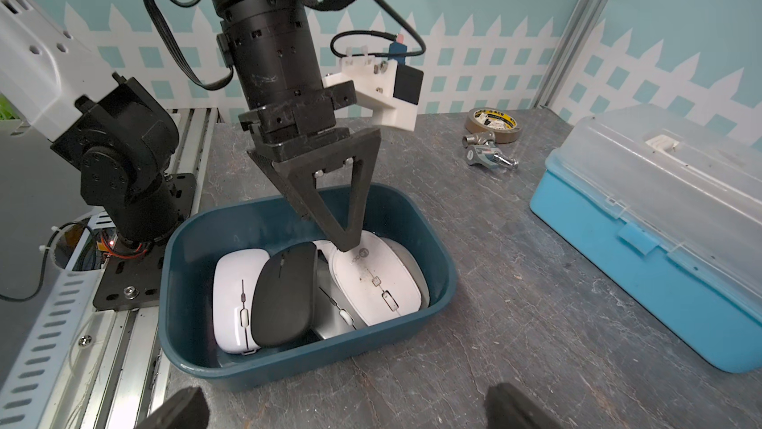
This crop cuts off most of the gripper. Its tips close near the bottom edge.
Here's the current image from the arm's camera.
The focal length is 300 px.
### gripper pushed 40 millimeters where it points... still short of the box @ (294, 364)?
yes

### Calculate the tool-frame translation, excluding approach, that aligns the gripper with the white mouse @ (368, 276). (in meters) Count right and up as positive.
[0.018, -0.055]

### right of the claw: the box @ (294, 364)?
no

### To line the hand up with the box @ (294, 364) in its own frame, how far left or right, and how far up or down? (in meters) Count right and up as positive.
[-0.041, -0.091]

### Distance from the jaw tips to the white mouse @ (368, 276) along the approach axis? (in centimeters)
15.9

